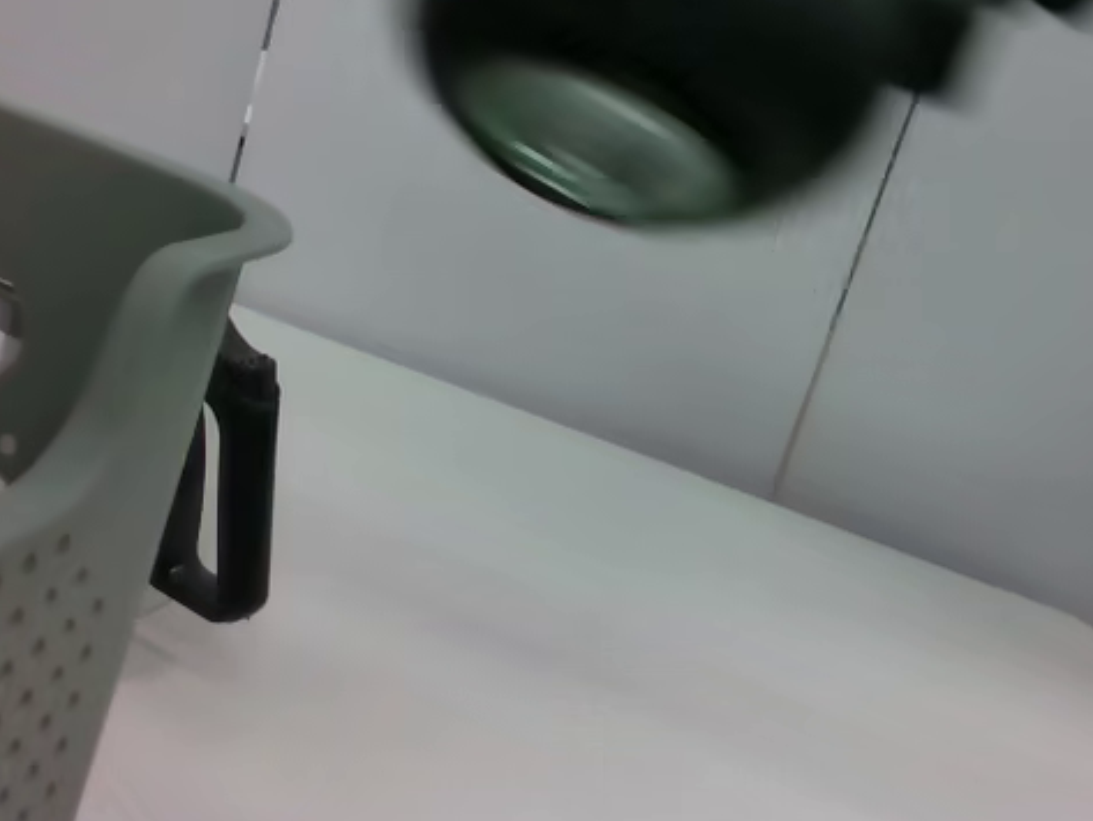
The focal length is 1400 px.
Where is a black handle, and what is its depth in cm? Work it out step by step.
Position in the image: (225, 595)
Edge pixels: (201, 615), (273, 362)
Size in pixels = √((273 - 201)² + (615 - 362)²) = 263 px
Physical size ≈ 8.9 cm
Depth = focal length · physical size / size in pixels = 1400 · 8.9 / 263 = 47.4 cm
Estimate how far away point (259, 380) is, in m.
0.457
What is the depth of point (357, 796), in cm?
43.6
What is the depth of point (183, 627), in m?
0.501
